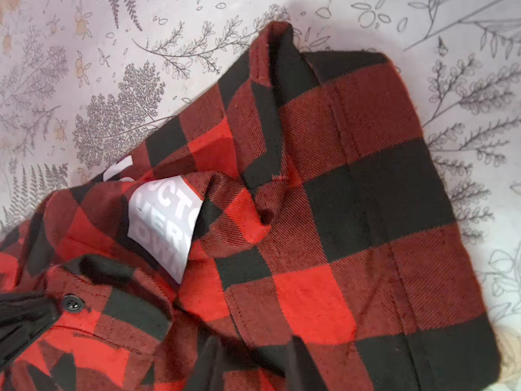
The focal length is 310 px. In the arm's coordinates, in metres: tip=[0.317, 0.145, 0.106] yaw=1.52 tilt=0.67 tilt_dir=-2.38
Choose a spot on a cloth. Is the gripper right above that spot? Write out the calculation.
Cloth: pixel (330, 257)
Where the gripper would land: (326, 279)
Error right in the picture ≈ 0.002 m
Error up in the picture ≈ 0.012 m
Picture right, in the arm's axes = (cos(yaw), sin(yaw)) = (cos(1.52), sin(1.52)) = (0.051, 0.999)
Picture up, in the arm's axes = (-sin(yaw), cos(yaw)) = (-0.999, 0.051)
Move = error right · picture right + error up · picture up = 0.002 · (0.051, 0.999) + 0.012 · (-0.999, 0.051) = (-0.012, 0.003) m
Goal = tip + move = (0.317, 0.145) + (-0.012, 0.003) = (0.305, 0.148) m
Length of the move = √((-0.012)² + 0.003²) = 0.012 m
Lined up (within 0.02 m)? 0.012 < 0.02, so yes
